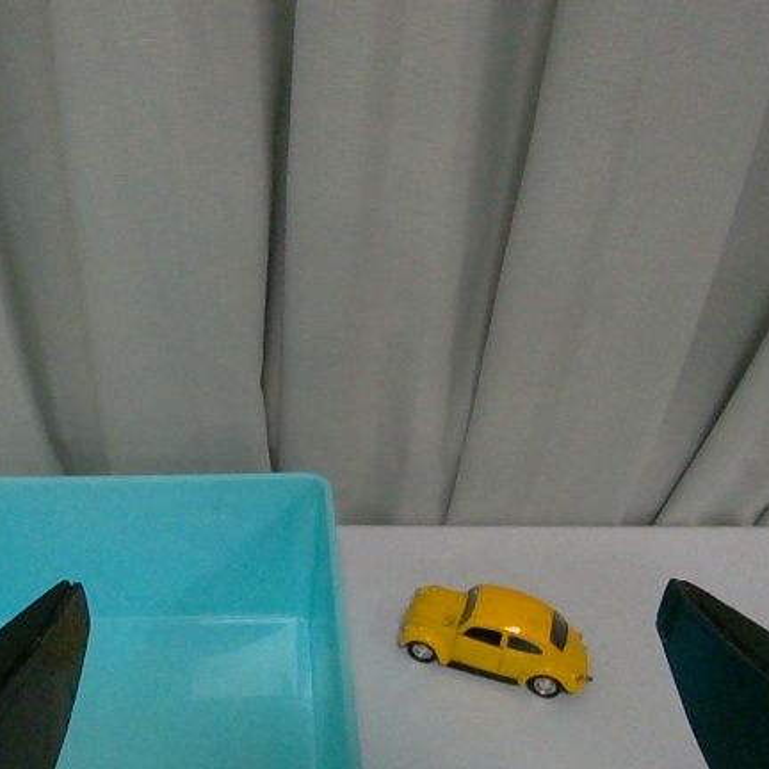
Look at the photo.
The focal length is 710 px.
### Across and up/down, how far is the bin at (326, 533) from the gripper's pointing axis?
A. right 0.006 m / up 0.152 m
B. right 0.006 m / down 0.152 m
B

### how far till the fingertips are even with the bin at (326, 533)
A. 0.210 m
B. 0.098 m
A

